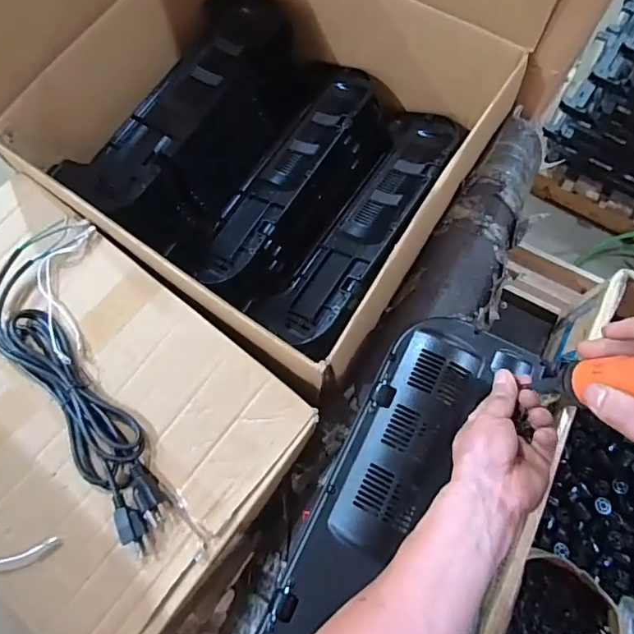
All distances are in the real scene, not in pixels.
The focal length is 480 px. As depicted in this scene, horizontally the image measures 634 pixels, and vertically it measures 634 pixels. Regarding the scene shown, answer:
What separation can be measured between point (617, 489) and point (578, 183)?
1.16 meters

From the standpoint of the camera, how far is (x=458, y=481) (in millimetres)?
447

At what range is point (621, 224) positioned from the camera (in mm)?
1484

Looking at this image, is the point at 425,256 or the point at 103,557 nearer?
the point at 103,557

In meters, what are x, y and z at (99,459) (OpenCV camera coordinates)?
(-0.242, 0.158, 0.550)

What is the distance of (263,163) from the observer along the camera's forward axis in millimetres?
827

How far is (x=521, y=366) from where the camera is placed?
1.871 feet

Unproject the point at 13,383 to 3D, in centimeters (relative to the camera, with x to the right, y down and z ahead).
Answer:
(-36.5, 7.9, 58.7)

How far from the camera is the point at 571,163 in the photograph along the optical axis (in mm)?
1541

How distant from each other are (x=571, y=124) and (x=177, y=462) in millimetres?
1422

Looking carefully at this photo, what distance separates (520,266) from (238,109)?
1.893 feet

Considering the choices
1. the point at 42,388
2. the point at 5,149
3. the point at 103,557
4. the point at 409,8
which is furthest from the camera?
the point at 409,8

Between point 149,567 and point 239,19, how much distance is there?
80.5 cm

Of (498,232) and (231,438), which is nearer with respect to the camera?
(231,438)

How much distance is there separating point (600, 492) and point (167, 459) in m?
0.58

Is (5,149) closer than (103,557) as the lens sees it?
No

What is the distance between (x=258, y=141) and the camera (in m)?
0.87

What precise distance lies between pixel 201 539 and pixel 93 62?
0.70m

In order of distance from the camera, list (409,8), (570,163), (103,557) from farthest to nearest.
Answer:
(570,163), (409,8), (103,557)

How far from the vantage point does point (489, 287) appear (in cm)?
64.9

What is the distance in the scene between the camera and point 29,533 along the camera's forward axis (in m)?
0.53

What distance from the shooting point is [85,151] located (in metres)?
0.78

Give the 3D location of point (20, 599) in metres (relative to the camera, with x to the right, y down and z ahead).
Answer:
(-0.299, 0.284, 0.507)
